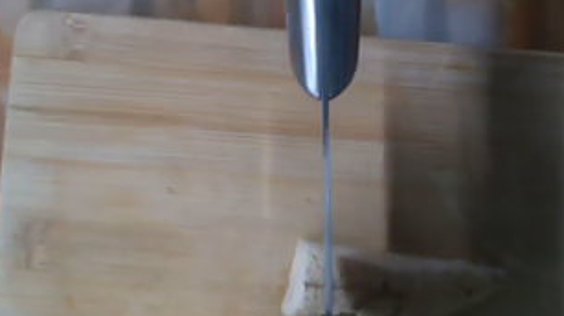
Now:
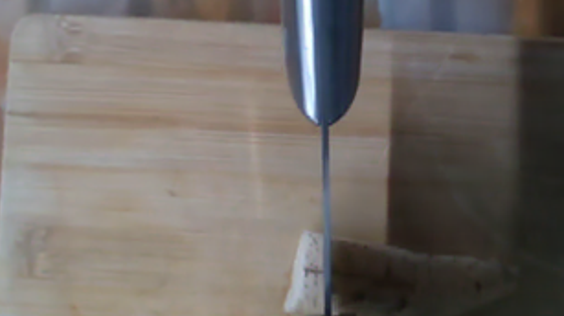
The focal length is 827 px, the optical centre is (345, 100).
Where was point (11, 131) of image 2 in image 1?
[13, 124]
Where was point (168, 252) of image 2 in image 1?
[164, 248]
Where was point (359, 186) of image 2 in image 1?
[353, 188]
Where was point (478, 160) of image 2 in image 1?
[468, 167]
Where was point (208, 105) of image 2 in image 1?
[209, 106]
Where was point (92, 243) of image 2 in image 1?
[90, 237]
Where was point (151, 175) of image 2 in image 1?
[151, 172]
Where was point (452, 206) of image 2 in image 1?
[443, 210]
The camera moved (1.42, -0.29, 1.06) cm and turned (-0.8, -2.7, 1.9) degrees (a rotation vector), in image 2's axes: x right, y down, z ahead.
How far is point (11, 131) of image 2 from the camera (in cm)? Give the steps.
Match in image 1: (13, 124)
Lens distortion: small
Without the rotation = (13, 124) rotated by (0.8, 2.7, -1.9) degrees = (58, 122)
Shift in x = 58 - 11 = 47 px
Pixels from centre = 58 - 345 = -287 px
Depth = (focal length · move right - pixels from centre · move ahead) / shift = (827 · 1.42 - (-287) · 1.06) / 47 = (1174.34 - (-304.22)) / 47 = 1478.56 / 47 = 31.5 cm
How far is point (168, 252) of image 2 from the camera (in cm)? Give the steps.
Match in image 1: (164, 248)
Lens distortion: small
Without the rotation = (164, 248) rotated by (0.8, 2.7, -1.9) degrees = (210, 240)
Shift in x = 210 - 168 = 42 px
Pixels from centre = 210 - 345 = -135 px
Depth = (focal length · move right - pixels from centre · move ahead) / shift = (827 · 1.42 - (-135) · 1.06) / 42 = (1174.34 - (-143.1)) / 42 = 1317.44 / 42 = 31.4 cm
